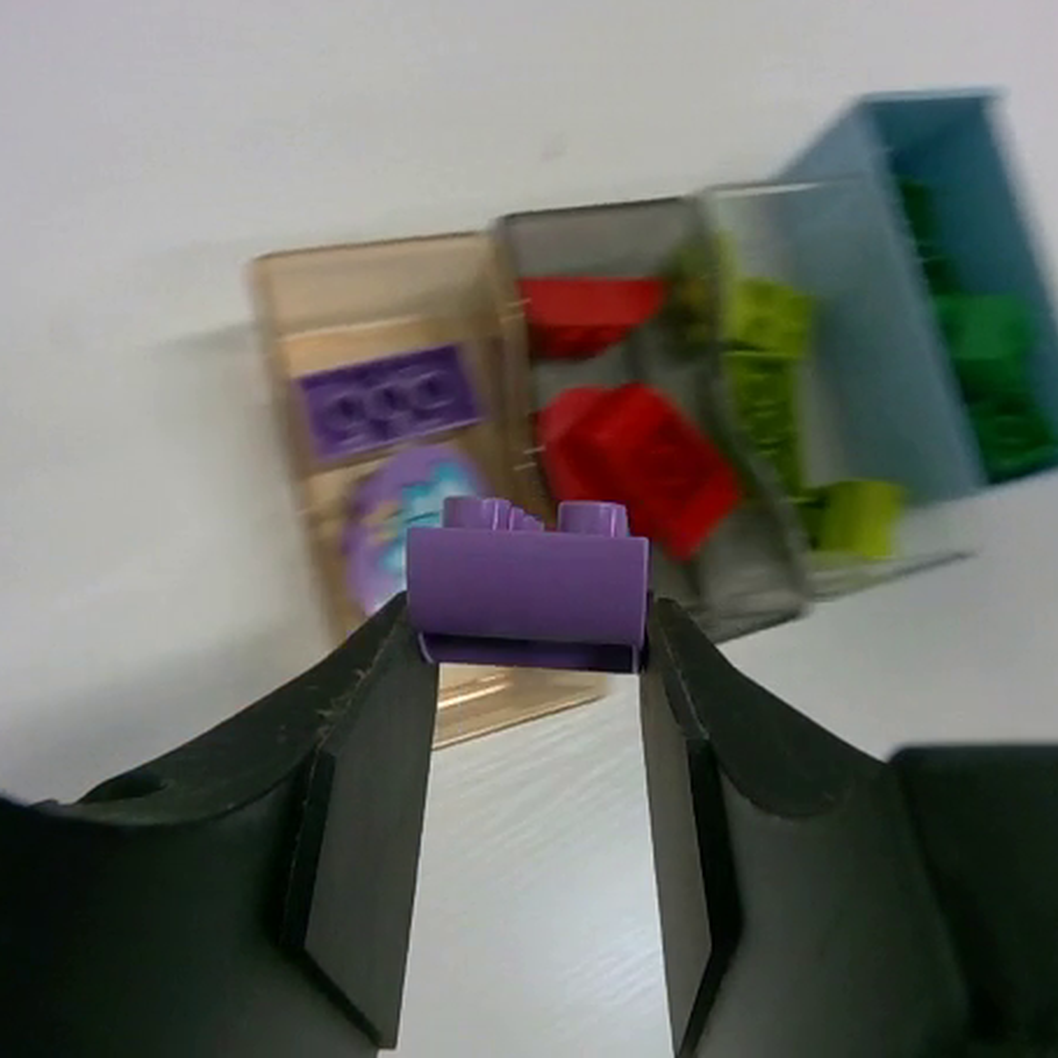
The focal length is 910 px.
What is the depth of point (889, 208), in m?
0.359
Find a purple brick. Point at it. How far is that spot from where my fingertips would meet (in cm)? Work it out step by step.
Where the fingertips would meet: pixel (537, 614), depth: about 14.9 cm
Purple brick: pixel (529, 594), depth: about 12.2 cm
Ahead = object depth - fingertip depth = 12.2 - 14.9 = -2.7 cm
Right of the fingertips: about 0.0 cm
Down from the fingertips: about -0.6 cm
Straight-line distance = sqrt(ahead^2 + right^2 + down^2) = sqrt((-2.7)^2 + 0.0^2 + (-0.6)^2) = 2.8 cm
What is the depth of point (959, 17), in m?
0.493
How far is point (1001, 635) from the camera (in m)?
0.429
